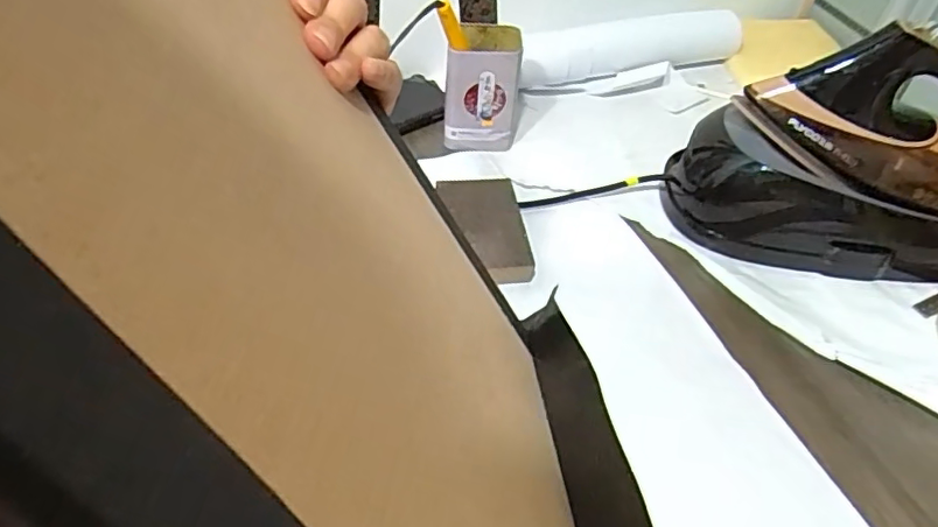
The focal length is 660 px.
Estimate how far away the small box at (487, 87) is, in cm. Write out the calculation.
Endpoints: (486, 24), (478, 150)
True size ≈ 13.3 cm
Apparent size = √((486 − 478)² + (150 − 24)²) = 126 px
Distance from the camera = focal length × true size / apparent size = 660 × 13.3 / 126 = 69.7 cm
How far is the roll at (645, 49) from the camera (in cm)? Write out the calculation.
Endpoints: (521, 66), (743, 32)
True size ≈ 28.4 cm
Apparent size = √((743 − 521)² + (66 − 32)²) = 225 px
Distance from the camera = focal length × true size / apparent size = 660 × 28.4 / 225 = 83.3 cm
